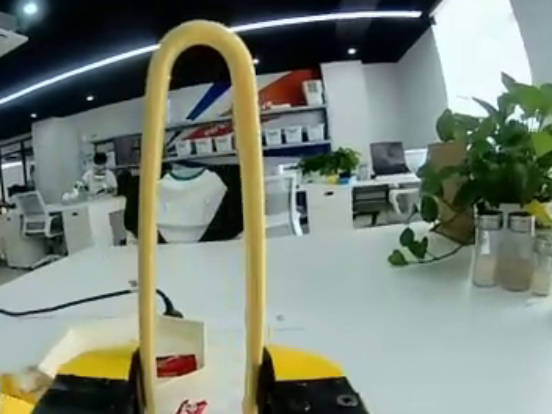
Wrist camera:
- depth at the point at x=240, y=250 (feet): 3
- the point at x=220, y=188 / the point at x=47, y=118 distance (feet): 17
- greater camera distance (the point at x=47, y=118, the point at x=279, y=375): point at x=47, y=118
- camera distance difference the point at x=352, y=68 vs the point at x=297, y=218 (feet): 7
